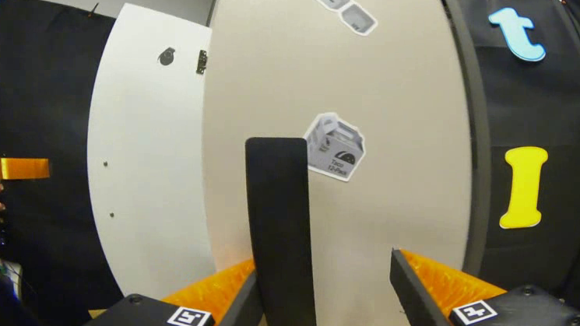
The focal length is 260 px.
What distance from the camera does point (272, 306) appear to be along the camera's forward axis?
0.383 feet

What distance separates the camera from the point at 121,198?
358 mm

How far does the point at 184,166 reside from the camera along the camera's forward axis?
47.0 centimetres

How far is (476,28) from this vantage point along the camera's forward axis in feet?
1.89

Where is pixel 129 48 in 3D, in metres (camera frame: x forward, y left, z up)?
(0.345, 0.312, 0.227)

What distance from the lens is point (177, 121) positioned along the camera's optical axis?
0.45 metres

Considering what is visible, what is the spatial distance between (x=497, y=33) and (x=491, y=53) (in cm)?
10.8

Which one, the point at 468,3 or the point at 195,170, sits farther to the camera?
the point at 468,3

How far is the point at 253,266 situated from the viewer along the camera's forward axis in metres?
0.13

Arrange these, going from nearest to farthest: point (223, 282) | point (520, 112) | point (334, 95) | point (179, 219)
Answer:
point (223, 282) → point (334, 95) → point (179, 219) → point (520, 112)

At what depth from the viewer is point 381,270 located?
150 millimetres

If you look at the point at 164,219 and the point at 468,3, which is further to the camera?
the point at 468,3

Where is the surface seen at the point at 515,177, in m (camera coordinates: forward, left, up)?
(0.548, -0.708, -0.071)

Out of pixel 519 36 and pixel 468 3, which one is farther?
pixel 468 3

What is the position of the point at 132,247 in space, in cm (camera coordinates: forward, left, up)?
(36.2, 29.2, -17.8)

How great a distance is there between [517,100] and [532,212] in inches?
16.97

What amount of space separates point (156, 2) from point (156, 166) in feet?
5.81

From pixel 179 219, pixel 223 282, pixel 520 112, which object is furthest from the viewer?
pixel 520 112

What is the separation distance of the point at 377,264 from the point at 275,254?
7.8 centimetres

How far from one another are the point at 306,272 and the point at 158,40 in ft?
1.69

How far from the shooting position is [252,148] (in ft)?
0.38

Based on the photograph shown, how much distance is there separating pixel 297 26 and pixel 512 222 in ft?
2.91

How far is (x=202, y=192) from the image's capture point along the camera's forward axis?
50.0cm
